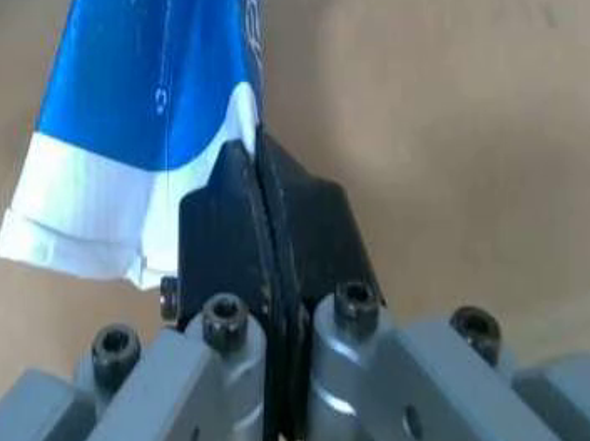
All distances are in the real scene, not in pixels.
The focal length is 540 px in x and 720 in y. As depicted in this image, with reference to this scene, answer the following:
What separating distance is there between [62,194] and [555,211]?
155 mm

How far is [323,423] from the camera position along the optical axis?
0.333ft

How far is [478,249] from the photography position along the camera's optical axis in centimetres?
19.4

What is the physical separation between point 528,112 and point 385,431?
14.1 cm

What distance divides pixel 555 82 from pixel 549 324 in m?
0.065

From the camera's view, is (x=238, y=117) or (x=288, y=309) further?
(x=238, y=117)

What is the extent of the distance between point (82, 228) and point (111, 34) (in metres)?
0.041

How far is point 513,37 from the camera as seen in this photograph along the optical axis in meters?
0.213

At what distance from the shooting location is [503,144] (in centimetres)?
20.2

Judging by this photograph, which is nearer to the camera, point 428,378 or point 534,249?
point 428,378

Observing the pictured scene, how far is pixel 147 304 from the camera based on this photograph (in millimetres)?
203

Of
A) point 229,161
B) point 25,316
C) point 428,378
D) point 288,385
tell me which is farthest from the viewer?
point 25,316

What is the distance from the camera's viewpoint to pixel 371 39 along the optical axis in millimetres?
227

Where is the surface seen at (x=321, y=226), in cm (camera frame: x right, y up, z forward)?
(0.5, -0.1, 11.7)

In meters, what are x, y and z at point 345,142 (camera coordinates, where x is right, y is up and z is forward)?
(0.019, 0.023, 0.216)

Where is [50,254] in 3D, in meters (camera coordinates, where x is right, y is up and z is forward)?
(-0.065, -0.007, 0.136)

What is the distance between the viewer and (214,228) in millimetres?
115

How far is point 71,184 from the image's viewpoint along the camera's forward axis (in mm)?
136

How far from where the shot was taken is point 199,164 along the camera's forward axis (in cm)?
14.6

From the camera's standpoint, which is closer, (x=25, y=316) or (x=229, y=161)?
(x=229, y=161)

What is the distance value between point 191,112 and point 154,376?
0.084 m

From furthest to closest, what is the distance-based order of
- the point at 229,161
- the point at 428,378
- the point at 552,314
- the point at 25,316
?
the point at 25,316, the point at 552,314, the point at 229,161, the point at 428,378

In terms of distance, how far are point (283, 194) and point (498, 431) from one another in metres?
0.061
